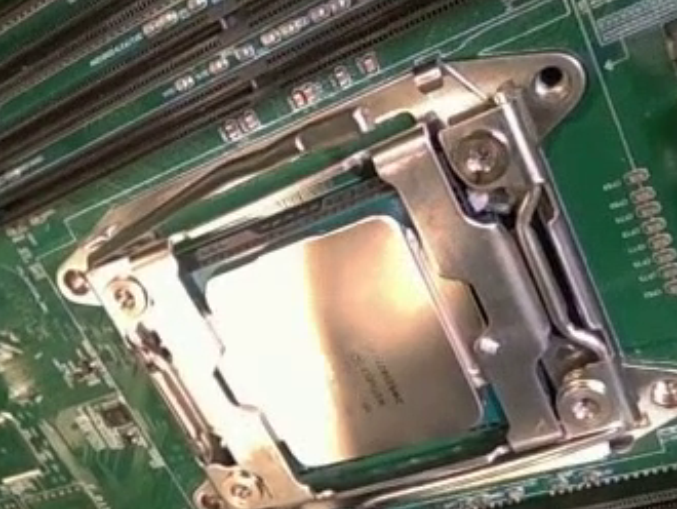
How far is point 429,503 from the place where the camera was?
6.22 inches

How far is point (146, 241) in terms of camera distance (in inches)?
5.70

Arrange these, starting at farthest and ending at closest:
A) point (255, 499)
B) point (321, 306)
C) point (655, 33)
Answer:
point (255, 499) → point (321, 306) → point (655, 33)

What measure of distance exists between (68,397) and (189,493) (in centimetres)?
3.4

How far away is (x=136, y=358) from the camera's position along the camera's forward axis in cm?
16.1

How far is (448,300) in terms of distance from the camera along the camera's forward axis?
13.3 centimetres

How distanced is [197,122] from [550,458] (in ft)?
0.278

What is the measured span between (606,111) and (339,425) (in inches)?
2.74

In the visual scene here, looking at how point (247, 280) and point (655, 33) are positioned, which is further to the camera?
point (247, 280)

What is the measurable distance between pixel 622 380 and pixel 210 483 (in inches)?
3.26

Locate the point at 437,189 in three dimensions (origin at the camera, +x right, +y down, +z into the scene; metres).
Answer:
(0.015, -0.010, 0.125)

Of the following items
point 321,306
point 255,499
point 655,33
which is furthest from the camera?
point 255,499

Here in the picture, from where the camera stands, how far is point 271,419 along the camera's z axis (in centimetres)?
15.1

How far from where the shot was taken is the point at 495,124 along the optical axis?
120mm

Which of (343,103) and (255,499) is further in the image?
(255,499)

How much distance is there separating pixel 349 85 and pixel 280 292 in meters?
0.036

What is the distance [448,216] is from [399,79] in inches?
0.88

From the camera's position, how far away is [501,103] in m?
0.121

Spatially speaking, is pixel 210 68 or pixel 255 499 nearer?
pixel 210 68

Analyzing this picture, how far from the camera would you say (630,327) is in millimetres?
135

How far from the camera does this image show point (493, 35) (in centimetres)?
12.2

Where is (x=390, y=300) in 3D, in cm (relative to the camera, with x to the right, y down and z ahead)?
(0.8, 0.8, 13.4)

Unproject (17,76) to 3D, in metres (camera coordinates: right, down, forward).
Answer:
(-0.056, -0.031, 0.139)
